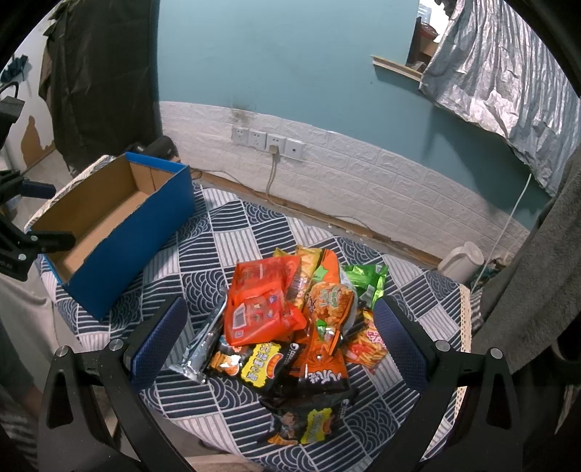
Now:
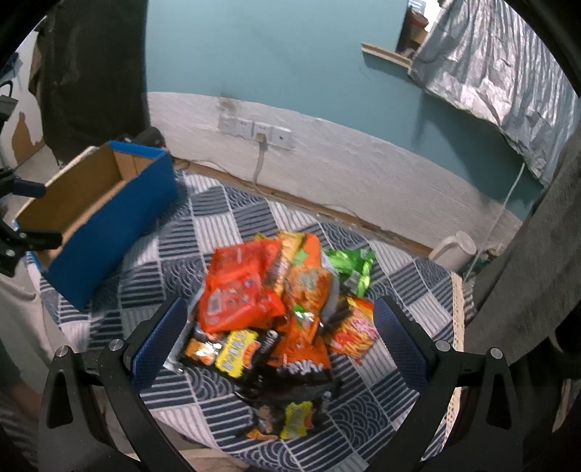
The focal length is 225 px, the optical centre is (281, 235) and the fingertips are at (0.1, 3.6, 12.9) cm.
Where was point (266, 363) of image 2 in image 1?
[288, 374]
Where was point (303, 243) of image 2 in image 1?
[321, 259]
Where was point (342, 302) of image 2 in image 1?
[358, 315]
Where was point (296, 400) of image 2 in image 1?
[317, 408]
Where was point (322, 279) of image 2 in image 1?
[344, 297]
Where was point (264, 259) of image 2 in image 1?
[285, 275]
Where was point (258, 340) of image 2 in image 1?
[281, 352]
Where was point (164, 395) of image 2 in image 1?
[187, 404]
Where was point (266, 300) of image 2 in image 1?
[289, 314]
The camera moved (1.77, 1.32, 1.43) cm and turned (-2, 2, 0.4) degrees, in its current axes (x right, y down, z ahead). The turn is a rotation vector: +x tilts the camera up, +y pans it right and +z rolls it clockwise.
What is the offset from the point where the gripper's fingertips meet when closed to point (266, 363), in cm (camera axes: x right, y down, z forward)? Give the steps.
Same point in image 1: (288, 374)
Lens distortion: too large to triangulate
Estimated depth: about 22.3 cm
Right of the camera: about -1.7 cm
Down from the camera: about 14.5 cm
Offset = (right, down, depth) - fingertips = (-1.7, 14.5, 22.3) - (0.1, 3.6, 12.9) = (-1.8, 10.9, 9.4) cm
Is that point where the fingertips would close? no
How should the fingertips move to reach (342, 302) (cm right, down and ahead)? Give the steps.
Same point in image 1: (358, 315)
Lens distortion: small
Without the rotation = (358, 315) rotated by (2, -2, -0.4) degrees = (349, 305)
Parallax in x = 349 - 342 = 7 px, too small to triangulate
Estimated depth: about 28.6 cm
Right of the camera: about 8.2 cm
Down from the camera: about 9.0 cm
Offset = (right, down, depth) - fingertips = (8.2, 9.0, 28.6) - (0.1, 3.6, 12.9) = (8.1, 5.4, 15.7) cm
Is that point where the fingertips would close? no
